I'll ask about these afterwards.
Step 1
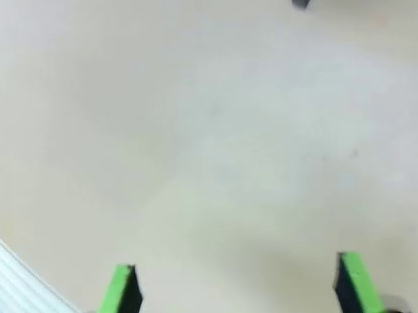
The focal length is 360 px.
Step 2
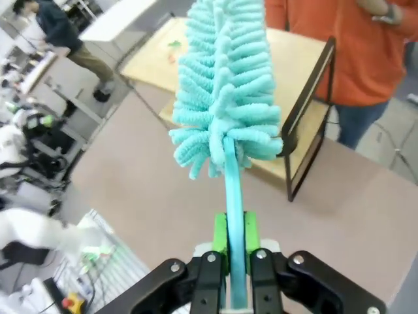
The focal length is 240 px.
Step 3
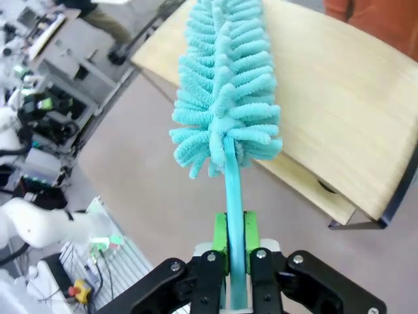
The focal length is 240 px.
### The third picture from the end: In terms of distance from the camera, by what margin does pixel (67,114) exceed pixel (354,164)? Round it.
9 cm.

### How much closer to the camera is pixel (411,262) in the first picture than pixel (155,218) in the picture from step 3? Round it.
37 cm.

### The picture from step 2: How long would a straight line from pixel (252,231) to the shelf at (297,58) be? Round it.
28 cm.

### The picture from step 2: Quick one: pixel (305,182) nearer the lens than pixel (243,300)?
Nope.

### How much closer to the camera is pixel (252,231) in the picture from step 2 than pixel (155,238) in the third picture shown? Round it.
48 cm.

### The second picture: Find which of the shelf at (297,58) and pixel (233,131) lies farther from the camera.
The shelf at (297,58).

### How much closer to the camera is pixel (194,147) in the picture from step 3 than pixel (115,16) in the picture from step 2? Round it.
138 cm.

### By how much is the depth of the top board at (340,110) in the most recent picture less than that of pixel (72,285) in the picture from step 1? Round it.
18 cm.

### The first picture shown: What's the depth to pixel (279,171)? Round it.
29 cm.

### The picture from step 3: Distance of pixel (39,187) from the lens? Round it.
181 cm.

